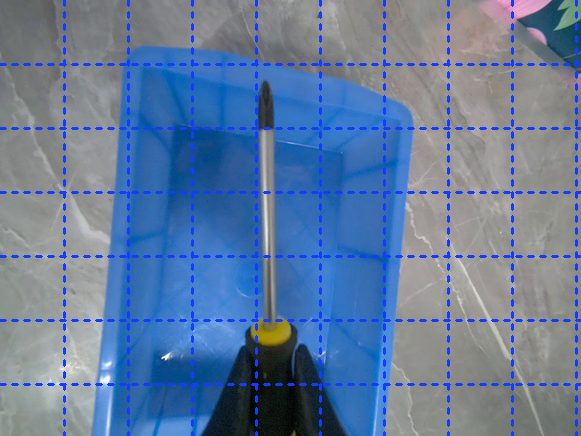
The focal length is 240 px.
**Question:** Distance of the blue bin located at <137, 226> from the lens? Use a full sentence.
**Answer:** In this image, the depth of the blue bin located at <137, 226> is roughly 107 millimetres.

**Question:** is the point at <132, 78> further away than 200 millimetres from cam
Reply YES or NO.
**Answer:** NO.

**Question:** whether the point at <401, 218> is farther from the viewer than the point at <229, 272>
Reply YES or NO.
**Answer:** NO.

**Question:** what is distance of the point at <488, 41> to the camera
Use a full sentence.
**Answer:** Measured from the camera, the point at <488, 41> is 217 millimetres away.

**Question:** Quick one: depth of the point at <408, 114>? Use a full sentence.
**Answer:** The camera sees the point at <408, 114> at a depth of 129 millimetres.

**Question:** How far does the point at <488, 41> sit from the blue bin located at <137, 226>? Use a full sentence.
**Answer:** Measured point to point, the blue bin located at <137, 226> and the point at <488, 41> are 299 millimetres apart.

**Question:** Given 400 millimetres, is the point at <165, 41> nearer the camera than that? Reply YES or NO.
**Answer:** YES.

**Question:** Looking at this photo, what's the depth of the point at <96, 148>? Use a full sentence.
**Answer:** In camera coordinates, the point at <96, 148> has a depth of 143 millimetres.

